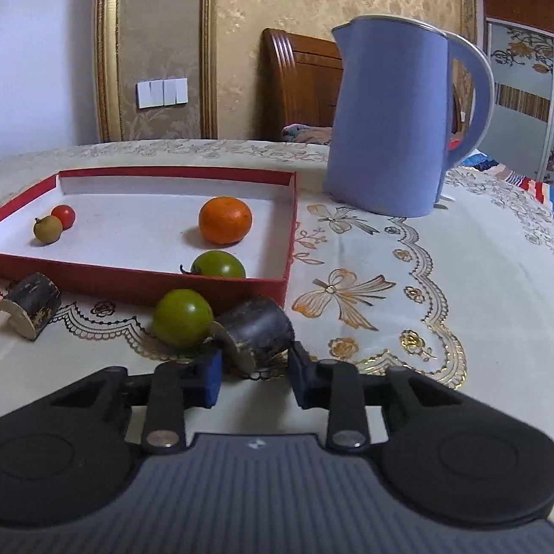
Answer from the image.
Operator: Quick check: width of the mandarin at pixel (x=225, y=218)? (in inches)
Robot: I'd say 1.7 inches.
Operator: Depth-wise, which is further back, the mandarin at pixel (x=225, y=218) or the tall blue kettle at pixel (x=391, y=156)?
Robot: My answer is the tall blue kettle.
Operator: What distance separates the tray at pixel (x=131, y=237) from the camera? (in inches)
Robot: About 11.0 inches from the camera.
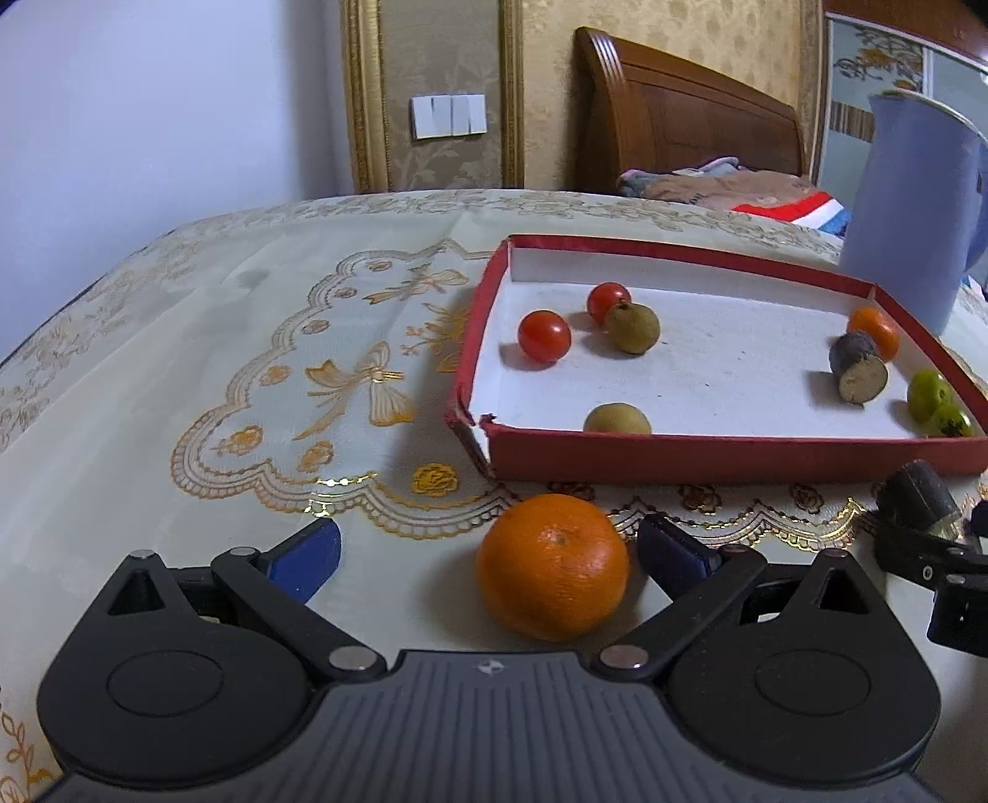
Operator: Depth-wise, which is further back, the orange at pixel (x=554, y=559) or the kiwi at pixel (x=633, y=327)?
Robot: My answer is the kiwi.
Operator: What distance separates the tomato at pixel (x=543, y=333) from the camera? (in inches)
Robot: About 8.9 inches from the camera.
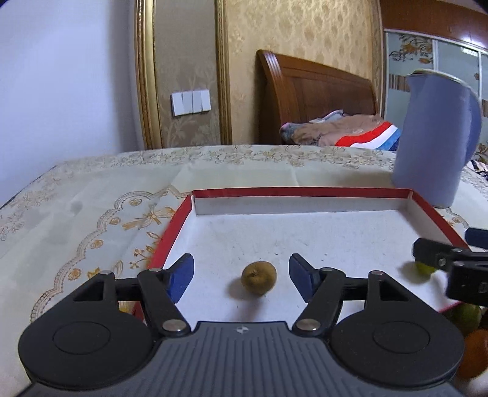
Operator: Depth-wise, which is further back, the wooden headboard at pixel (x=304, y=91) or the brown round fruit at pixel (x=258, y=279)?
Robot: My answer is the wooden headboard.
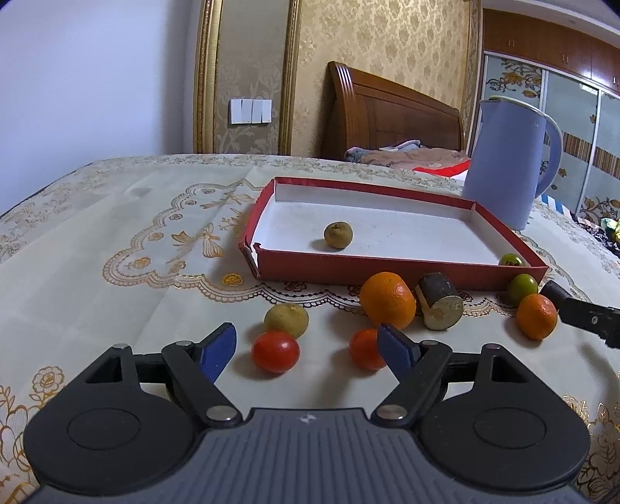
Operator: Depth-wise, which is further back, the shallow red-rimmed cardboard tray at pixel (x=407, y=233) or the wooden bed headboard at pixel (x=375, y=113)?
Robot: My answer is the wooden bed headboard.
